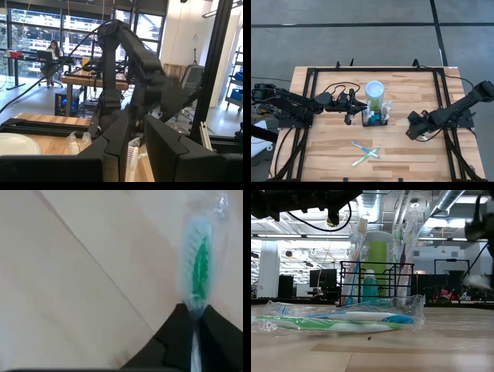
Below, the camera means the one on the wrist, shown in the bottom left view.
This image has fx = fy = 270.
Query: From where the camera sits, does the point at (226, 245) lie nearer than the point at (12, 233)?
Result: yes
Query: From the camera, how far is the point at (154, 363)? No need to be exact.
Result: Looks like 0.06 metres.
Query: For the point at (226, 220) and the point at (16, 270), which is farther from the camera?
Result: It's the point at (16, 270).
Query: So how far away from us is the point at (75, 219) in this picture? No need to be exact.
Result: 0.18 metres or so.
